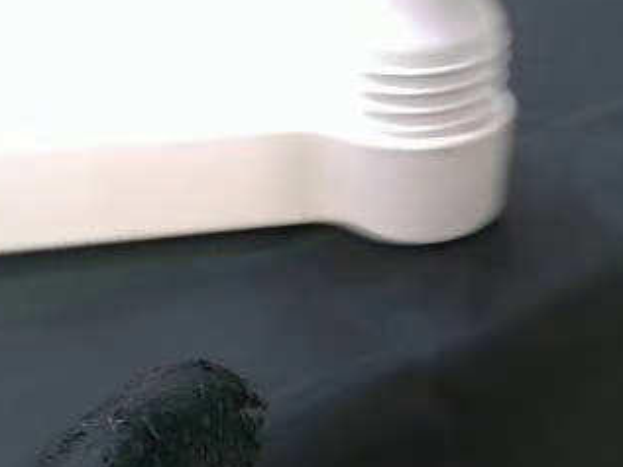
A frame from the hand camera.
**the depth at the corner socket @ [423, 161]? Reply in plain English.**
About 22.9cm.

**Compute the depth of point [622, 169] in camera coordinates. Reply in plain English.**
27.9cm, roughly.

**How far apart are the corner socket @ [423, 161] and point [392, 240] in real space, point to point? Reply in plain English.**
Estimated: 2.8cm.

**is point [392, 240] nearer to camera compared to point [339, 448]
Return a boolean.**
False

**Tell me the distance from the viewpoint to point [362, 466]. Reply in plain English.**
The camera is 19.8cm from point [362, 466].

**How far away does point [596, 14] sit from the point where this was shot? Reply in plain English.**
Around 42.3cm.

**Checking: how far is point [527, 391] from my camera right now? Reply in plain English.**
That's 21.7cm.

**Estimate the camera's range to point [462, 365]. Reply in plain English.**
Roughly 20.8cm.

